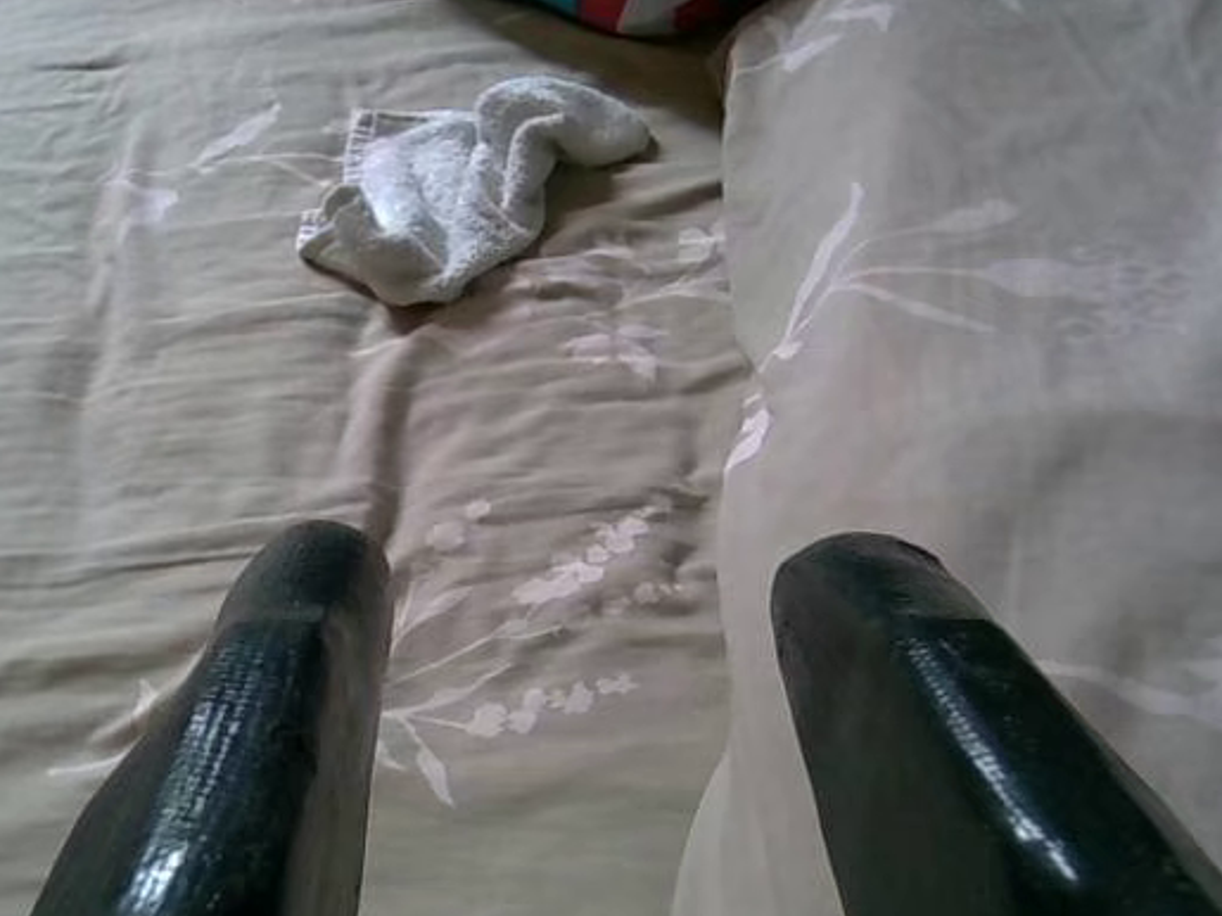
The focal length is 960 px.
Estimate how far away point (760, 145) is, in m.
0.495
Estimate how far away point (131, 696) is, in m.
0.390
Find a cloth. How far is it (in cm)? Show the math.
Pixel: (463, 181)
Endpoints: (332, 271), (568, 79)
Apparent size = sqrt((568 - 332)^2 + (271 - 79)^2) = 304 px
Real size: about 18.4 cm
Depth = focal length * real size / apparent size = 960 * 18.4 / 304 = 58.1 cm
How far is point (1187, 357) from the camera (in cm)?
29.6
